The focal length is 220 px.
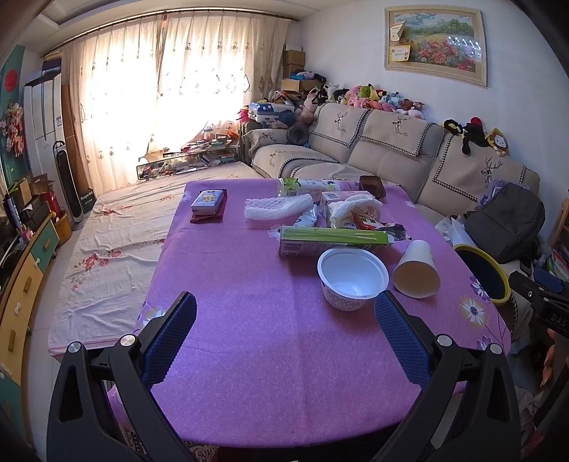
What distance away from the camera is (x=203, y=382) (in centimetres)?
18.0

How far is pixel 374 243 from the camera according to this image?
0.955 ft

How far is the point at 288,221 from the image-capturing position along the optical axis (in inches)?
17.34

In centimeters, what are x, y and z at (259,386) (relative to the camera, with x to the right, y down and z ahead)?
(-2.3, 15.6, 18.4)

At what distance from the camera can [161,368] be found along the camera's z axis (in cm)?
6.6

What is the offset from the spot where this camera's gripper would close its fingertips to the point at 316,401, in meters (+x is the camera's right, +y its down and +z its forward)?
(0.034, 0.134, 0.041)

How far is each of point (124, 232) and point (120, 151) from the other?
1.496 m

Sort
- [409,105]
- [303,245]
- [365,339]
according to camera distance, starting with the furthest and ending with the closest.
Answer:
[409,105]
[303,245]
[365,339]

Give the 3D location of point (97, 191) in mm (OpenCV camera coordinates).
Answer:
(-2345, -547, 1992)

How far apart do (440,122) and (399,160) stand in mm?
532

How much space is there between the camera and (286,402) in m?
0.171

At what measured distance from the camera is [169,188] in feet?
6.167

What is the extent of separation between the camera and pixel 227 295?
28.3 cm

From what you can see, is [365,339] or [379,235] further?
[379,235]

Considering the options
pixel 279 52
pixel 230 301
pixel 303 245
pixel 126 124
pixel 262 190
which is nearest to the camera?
pixel 230 301

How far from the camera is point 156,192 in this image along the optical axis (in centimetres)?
180.5

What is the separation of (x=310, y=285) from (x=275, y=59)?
3.082 m

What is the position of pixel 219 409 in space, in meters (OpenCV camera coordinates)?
(-0.062, 0.173, 0.157)

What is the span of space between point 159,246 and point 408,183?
166.5 centimetres

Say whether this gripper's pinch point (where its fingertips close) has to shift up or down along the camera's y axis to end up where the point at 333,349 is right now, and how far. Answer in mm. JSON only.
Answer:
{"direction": "down", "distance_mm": 99}

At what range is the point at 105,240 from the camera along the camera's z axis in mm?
1167

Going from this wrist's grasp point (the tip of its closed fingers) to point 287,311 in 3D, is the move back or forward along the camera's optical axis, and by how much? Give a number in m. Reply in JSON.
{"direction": "forward", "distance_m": 0.137}

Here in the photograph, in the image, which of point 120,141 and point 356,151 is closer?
point 356,151

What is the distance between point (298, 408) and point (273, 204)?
376 mm

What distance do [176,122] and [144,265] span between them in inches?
80.46

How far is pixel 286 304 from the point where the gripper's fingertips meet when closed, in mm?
157

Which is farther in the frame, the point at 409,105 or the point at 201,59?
the point at 201,59
